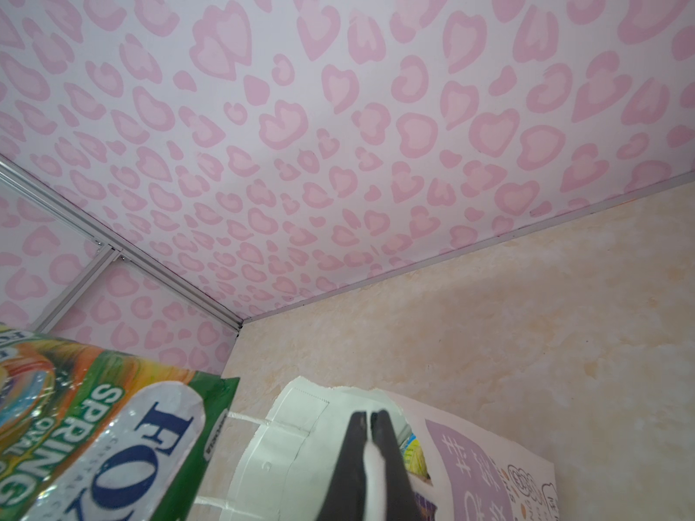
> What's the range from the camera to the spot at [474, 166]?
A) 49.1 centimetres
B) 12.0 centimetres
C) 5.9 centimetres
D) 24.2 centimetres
A
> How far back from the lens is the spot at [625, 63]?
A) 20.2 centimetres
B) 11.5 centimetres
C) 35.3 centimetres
C
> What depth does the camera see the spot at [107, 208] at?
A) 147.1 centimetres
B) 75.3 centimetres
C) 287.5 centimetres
B
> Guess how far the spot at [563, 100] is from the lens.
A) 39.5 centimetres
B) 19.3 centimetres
A
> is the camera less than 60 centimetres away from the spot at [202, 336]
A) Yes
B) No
B
